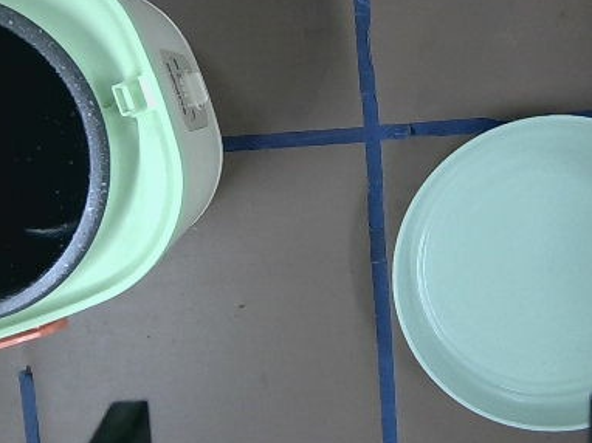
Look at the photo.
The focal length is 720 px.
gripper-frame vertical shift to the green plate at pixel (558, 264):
down by 1.7 inches
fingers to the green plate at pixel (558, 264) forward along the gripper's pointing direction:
11.8 inches
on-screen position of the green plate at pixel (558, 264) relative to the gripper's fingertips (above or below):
above
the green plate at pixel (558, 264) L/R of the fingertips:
right
